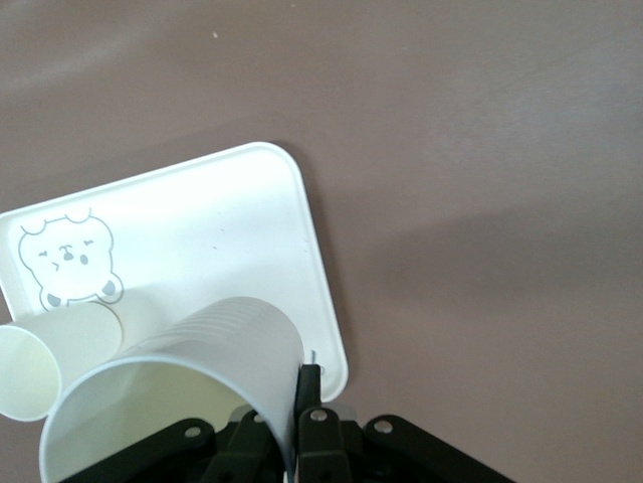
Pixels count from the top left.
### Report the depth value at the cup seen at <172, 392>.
approx. 6.4 inches

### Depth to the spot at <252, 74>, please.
approx. 11.9 inches

